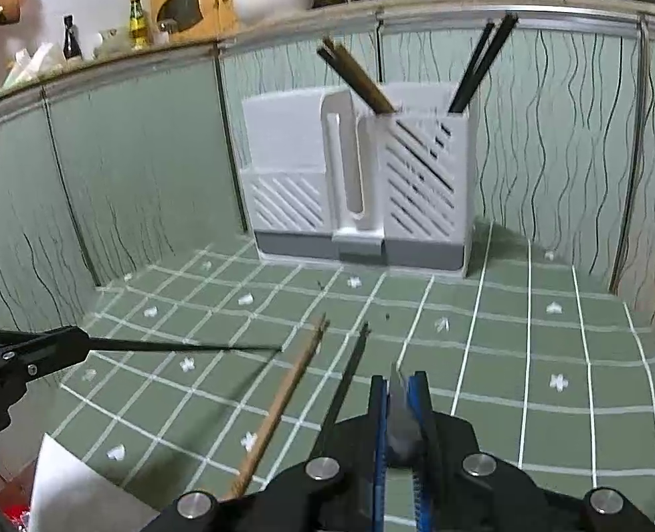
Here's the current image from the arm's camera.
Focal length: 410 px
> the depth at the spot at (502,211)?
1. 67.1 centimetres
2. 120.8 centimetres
1.
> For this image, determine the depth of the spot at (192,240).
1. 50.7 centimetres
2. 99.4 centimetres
2.
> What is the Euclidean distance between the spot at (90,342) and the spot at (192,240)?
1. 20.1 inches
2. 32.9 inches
2.
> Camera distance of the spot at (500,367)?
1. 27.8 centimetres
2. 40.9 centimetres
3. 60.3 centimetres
1.
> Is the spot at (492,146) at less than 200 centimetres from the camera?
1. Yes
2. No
1.
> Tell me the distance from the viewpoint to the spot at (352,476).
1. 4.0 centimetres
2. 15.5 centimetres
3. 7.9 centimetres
3.
